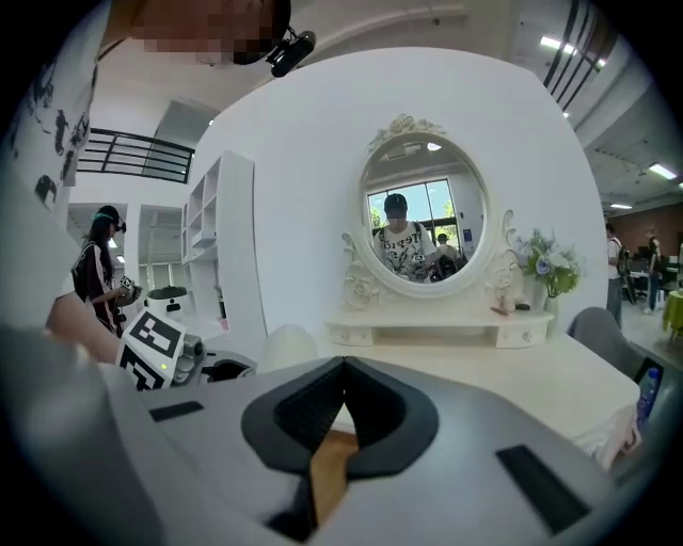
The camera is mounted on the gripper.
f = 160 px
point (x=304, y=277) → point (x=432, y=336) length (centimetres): 61
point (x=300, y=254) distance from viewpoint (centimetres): 79
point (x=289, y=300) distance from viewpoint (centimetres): 85
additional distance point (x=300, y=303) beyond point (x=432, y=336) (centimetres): 32
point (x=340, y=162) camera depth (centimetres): 64
